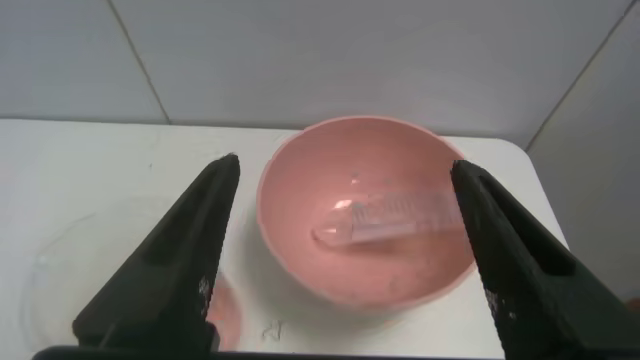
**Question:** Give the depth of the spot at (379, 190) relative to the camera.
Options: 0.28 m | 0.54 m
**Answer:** 0.28 m

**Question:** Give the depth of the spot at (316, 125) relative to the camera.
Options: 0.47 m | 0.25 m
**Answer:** 0.25 m

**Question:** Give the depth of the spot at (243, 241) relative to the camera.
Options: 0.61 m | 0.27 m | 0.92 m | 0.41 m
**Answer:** 0.27 m

